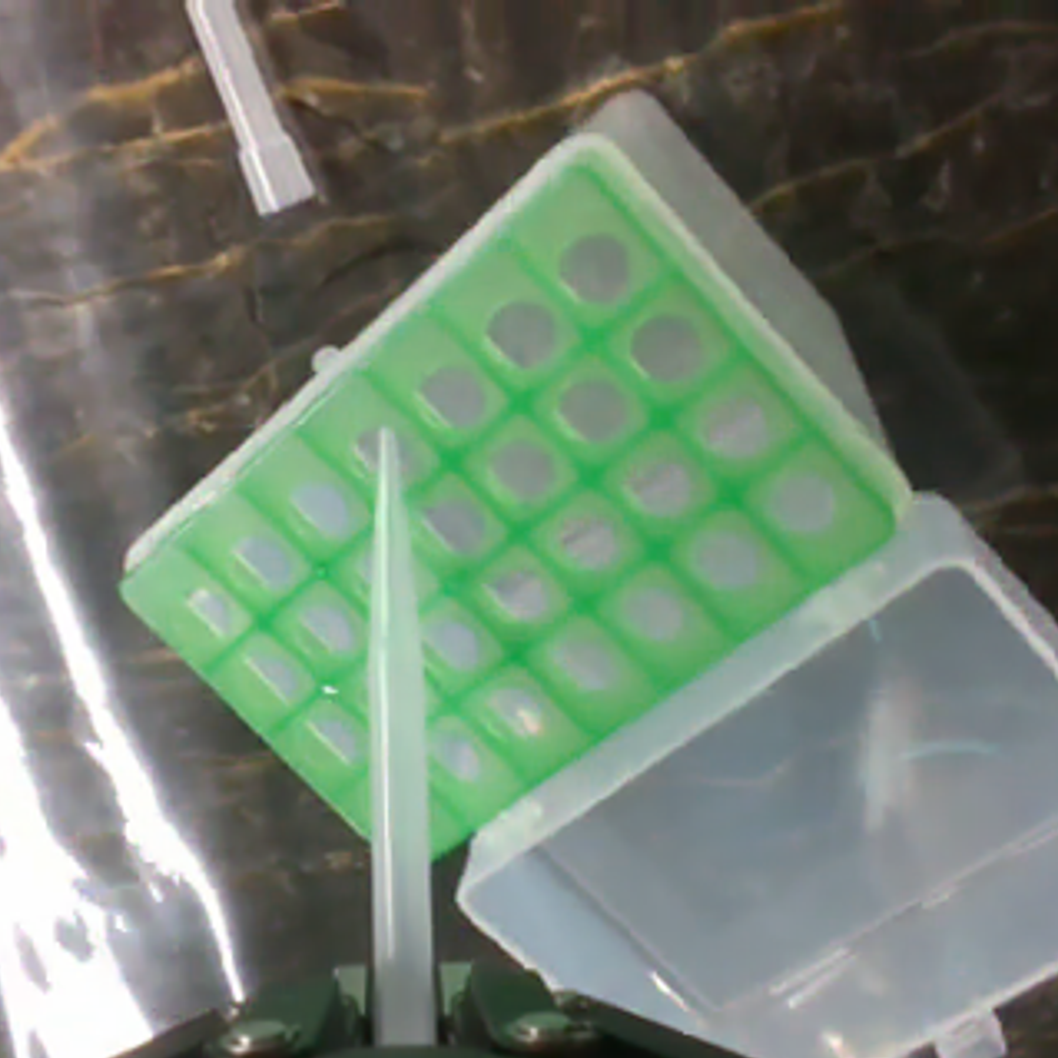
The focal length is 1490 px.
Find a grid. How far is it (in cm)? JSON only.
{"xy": [651, 492], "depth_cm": 25.9}
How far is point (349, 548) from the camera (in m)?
0.274
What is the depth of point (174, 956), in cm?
49.6
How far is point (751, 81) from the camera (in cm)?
35.2
